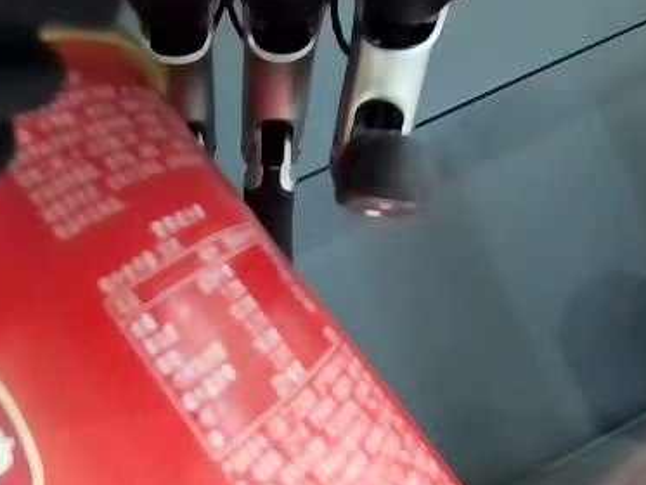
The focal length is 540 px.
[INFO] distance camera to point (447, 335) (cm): 36.7
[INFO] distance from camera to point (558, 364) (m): 0.382
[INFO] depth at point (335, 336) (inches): 3.8
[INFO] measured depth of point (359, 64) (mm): 127
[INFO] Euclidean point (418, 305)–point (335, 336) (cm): 27.6
